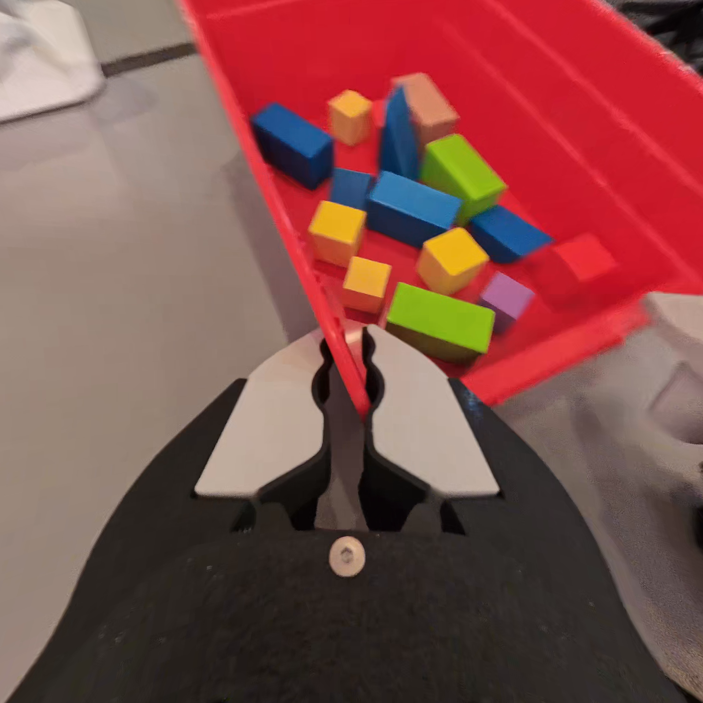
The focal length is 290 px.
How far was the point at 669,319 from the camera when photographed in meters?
0.13

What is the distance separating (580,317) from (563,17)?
0.611 ft

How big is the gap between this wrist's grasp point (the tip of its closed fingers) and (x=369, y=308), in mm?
63

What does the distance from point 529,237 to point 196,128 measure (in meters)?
0.30

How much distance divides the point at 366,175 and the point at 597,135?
0.15 m

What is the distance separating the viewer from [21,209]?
230mm

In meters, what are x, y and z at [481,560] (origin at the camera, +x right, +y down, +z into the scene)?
(0.021, 0.034, 0.049)

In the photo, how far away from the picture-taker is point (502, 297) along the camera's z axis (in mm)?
192

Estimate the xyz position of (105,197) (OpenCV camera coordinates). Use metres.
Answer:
(-0.198, -0.123, 0.237)

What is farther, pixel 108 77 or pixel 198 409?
pixel 108 77

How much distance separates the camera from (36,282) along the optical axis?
0.692 ft

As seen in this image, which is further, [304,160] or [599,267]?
[304,160]

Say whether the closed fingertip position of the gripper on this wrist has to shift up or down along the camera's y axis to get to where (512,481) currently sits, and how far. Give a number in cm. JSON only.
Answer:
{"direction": "down", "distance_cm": 3.8}

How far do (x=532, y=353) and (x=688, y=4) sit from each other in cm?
225.6

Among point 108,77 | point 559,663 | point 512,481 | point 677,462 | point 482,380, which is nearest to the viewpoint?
point 559,663

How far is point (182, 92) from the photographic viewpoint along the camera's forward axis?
0.28 meters

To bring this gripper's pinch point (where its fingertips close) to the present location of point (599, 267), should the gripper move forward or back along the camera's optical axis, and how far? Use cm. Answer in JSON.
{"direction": "forward", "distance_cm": 5.0}

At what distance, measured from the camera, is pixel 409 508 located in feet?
0.23

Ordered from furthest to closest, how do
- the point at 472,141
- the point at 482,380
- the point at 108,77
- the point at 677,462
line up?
the point at 108,77
the point at 472,141
the point at 677,462
the point at 482,380

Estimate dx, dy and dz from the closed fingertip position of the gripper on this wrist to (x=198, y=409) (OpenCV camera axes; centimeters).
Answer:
(-9.5, 4.6, 4.3)

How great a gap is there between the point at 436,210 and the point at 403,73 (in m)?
0.17

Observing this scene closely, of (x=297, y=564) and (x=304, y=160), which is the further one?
(x=304, y=160)

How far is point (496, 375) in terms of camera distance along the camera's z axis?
0.14 m

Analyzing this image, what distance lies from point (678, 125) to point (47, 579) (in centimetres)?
41.2

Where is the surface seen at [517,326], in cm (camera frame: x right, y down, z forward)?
(11.8, -1.8, 20.9)

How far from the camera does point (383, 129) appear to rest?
0.21 metres

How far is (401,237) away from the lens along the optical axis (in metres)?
0.22
